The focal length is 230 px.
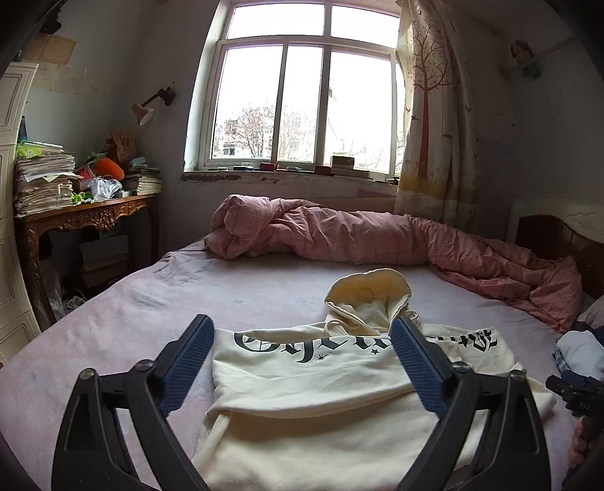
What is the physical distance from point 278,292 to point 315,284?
0.135 m

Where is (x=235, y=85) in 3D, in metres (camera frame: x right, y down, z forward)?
(-0.426, -1.098, 1.197)

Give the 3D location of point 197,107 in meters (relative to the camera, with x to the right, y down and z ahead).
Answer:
(-0.650, -0.913, 1.155)

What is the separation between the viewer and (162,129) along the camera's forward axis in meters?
1.110

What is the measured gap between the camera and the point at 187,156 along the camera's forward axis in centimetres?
120.2

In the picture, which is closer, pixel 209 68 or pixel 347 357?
pixel 347 357

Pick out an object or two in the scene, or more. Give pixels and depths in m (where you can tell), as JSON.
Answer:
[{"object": "cluttered wooden side table", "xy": [87, 215]}, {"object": "pink bed sheet", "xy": [132, 302], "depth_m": 0.467}, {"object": "cream hoodie", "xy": [321, 427], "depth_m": 0.236}, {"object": "crumpled pink duvet", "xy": [378, 234], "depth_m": 0.911}]

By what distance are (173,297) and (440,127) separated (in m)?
1.339

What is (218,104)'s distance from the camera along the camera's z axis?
123.8 centimetres

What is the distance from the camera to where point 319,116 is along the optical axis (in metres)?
1.237

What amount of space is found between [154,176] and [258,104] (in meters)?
0.780

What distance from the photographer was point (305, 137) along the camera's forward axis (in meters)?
1.289

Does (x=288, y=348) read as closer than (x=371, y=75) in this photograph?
Yes

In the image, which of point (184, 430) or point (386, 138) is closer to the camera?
point (184, 430)

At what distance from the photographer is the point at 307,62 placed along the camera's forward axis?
1.137 metres

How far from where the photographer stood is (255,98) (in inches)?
47.99

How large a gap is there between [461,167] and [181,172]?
1.581 meters

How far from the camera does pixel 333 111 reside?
1233 millimetres
